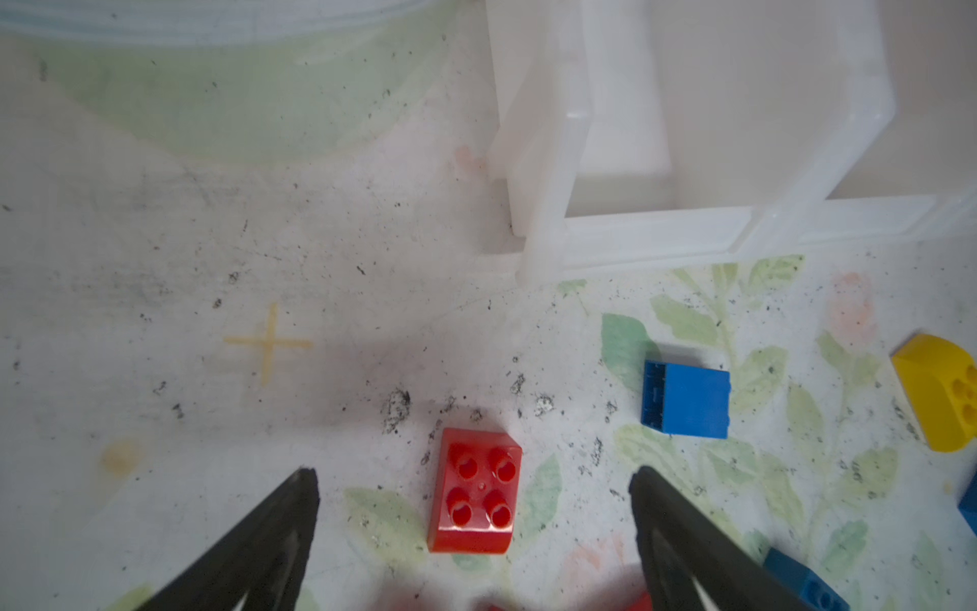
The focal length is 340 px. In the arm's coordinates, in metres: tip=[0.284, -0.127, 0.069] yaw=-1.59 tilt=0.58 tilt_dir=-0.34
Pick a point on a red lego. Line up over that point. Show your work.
Red lego: at (473, 512)
Going straight down, the gripper lands at: (457, 442)
Error right in the image ≈ 0.006 m
Error up in the image ≈ -0.025 m
Image right, in the arm's axes = (cos(yaw), sin(yaw)) = (cos(-1.59), sin(-1.59)) = (-0.019, -1.000)
Image up, in the arm's axes = (-sin(yaw), cos(yaw)) = (1.000, -0.019)
Move = error right · image right + error up · image up = 0.006 · (-0.019, -1.000) + (-0.025) · (1.000, -0.019) = (-0.025, -0.006) m
New position = tip + move = (0.284, -0.127) + (-0.025, -0.006) = (0.259, -0.133) m
Distance to move = √((-0.025)² + (-0.006)²) = 0.026 m
Lined up to begin with (within 0.02 m)? 0.026 ≥ 0.02, so no
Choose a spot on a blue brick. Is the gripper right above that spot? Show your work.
Blue brick: at (687, 393)
Going straight down, the gripper lands at: (457, 442)
Error right in the image ≈ 0.112 m
Error up in the image ≈ 0.012 m
Image right, in the arm's axes = (cos(yaw), sin(yaw)) = (cos(-1.59), sin(-1.59)) = (-0.019, -1.000)
Image up, in the arm's axes = (-sin(yaw), cos(yaw)) = (1.000, -0.019)
Move = error right · image right + error up · image up = 0.112 · (-0.019, -1.000) + 0.012 · (1.000, -0.019) = (0.010, -0.112) m
New position = tip + move = (0.284, -0.127) + (0.010, -0.112) = (0.294, -0.239) m
Distance to move = √(0.010² + (-0.112)²) = 0.112 m
Lined up (within 0.02 m)? 0.112 ≥ 0.02, so no
